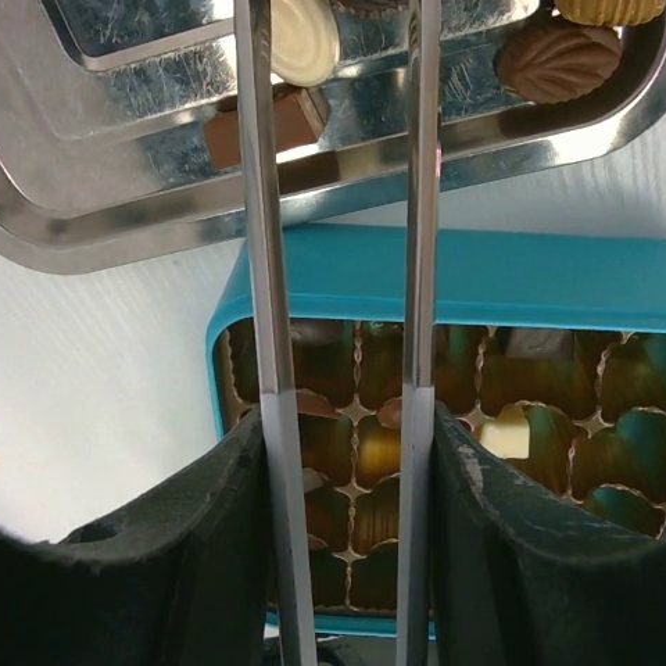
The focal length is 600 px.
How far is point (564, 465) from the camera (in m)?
0.24
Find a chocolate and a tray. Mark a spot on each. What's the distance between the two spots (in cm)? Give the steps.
Chocolate: pixel (558, 58), depth ≈ 17.7 cm
Tray: pixel (52, 96), depth ≈ 20.4 cm
Gap in the image plane ≈ 16.4 cm
Depth gap = 20.4 − 17.7 = 2.7 cm
Total distance = √(gap in the image plane² + depth gap²) = √(16.4² + 2.7²) = 16.6 cm
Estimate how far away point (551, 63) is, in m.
0.18
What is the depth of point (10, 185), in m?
0.22
